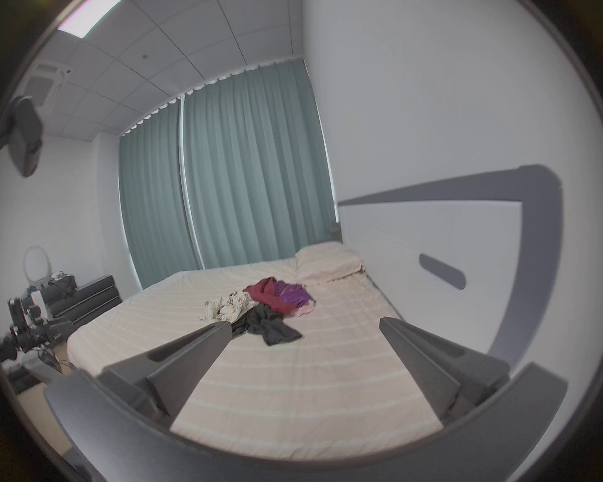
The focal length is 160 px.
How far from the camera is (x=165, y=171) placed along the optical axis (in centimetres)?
173.4

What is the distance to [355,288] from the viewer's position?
80.2 cm

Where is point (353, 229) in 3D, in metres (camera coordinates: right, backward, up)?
(0.348, -1.038, 0.074)

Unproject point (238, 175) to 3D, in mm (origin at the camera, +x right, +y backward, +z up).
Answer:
(-728, -1749, 769)

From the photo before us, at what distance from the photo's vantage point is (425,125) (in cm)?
24.9

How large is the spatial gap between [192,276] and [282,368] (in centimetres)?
149.4

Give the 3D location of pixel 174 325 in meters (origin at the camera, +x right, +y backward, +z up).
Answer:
(-0.662, -0.658, -0.442)

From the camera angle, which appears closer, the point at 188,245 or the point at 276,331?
the point at 276,331

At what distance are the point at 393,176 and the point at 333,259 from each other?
636mm

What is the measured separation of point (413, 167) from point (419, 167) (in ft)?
0.085

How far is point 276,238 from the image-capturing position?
1889 mm

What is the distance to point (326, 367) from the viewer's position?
0.389 m

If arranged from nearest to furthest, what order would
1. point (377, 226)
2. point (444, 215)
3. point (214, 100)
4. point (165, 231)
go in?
point (444, 215), point (377, 226), point (214, 100), point (165, 231)

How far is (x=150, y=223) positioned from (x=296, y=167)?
2265 millimetres

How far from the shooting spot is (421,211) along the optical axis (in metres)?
0.343

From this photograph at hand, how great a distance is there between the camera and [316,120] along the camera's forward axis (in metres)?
1.614

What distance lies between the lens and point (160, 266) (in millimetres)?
2027

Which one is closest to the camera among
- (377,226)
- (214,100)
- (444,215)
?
(444,215)

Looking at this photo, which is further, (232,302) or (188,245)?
(188,245)

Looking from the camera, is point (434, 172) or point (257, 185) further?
point (257, 185)

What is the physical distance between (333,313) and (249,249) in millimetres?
1498

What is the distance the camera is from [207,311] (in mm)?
726

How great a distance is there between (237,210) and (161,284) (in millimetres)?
1173
